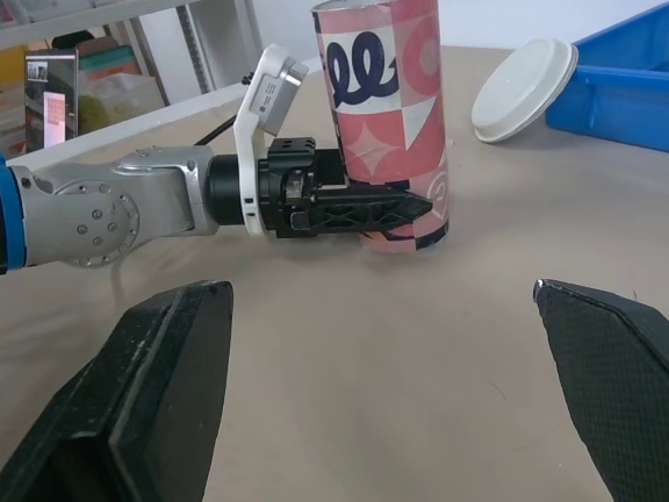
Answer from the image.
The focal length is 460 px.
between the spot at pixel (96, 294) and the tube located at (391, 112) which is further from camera spot at pixel (96, 294)
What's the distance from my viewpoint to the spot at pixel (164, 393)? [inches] 2.4
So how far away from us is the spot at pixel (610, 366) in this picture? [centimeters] 7.4
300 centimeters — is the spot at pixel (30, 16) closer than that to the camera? Yes
